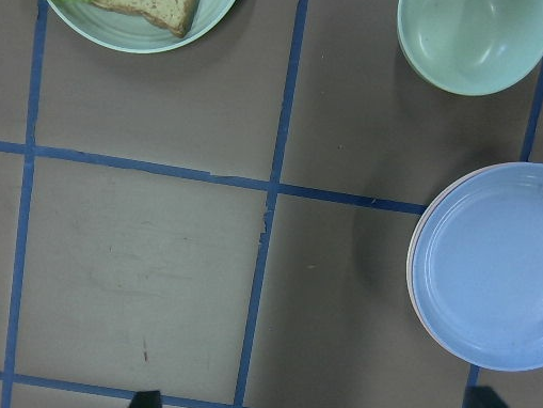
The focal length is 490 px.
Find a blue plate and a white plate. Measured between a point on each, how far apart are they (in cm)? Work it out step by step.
Blue plate: at (509, 263), depth ~ 50.1 cm
White plate: at (130, 33), depth ~ 46.4 cm
Gap across the image ~ 43.3 cm
Depth gap = 50.1 - 46.4 = 3.7 cm
Straight-line distance = sqrt(gap across the image**2 + depth gap**2) = sqrt(43.3**2 + 3.7**2) = 43.5 cm
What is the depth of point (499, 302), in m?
0.51
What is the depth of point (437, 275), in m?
0.50
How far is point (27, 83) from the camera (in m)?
0.48
